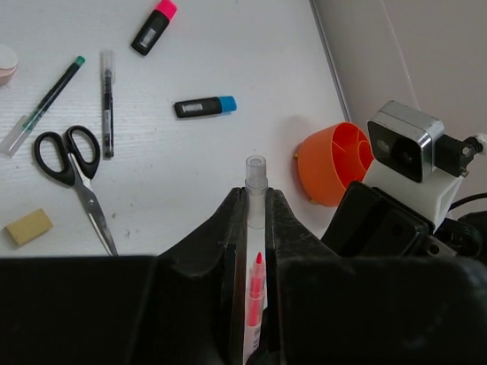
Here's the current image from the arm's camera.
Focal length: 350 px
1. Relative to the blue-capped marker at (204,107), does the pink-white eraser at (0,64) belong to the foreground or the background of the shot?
the foreground
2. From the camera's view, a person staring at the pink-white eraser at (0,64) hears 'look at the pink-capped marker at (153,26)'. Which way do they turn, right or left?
right
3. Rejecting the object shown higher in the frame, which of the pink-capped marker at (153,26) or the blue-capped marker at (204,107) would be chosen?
the blue-capped marker
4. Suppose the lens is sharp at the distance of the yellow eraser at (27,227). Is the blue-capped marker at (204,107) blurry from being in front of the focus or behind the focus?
behind the focus
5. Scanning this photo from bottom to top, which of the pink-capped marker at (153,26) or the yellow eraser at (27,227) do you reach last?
the pink-capped marker
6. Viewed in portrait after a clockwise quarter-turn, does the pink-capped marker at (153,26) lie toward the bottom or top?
top
